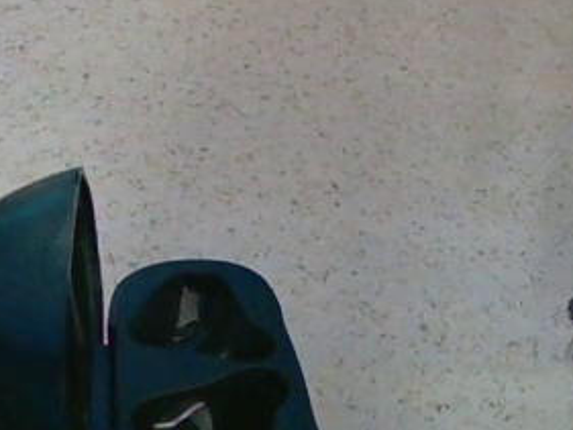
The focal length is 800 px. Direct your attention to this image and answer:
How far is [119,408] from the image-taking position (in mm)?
74

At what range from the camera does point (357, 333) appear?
35.1cm

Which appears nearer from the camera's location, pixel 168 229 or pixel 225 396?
pixel 225 396

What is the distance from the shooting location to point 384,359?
0.347 meters

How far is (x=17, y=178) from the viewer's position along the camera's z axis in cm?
34.6

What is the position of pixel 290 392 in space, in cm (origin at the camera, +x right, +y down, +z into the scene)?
(0.0, 1.8, 8.0)

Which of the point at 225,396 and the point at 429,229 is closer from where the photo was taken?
the point at 225,396

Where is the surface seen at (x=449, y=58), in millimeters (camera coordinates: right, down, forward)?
(102, -99, 511)

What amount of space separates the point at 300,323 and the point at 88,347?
27.0 cm

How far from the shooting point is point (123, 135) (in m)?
0.382

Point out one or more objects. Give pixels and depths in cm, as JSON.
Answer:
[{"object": "lid", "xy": [5, 353], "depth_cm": 6.1}]

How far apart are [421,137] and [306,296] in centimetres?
14.0

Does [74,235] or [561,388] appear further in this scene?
[561,388]

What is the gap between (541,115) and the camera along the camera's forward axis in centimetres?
50.1

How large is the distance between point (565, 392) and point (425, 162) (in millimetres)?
139

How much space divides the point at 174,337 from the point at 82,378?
2.3cm

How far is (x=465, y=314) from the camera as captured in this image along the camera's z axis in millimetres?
378

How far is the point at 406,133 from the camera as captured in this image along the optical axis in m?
0.449
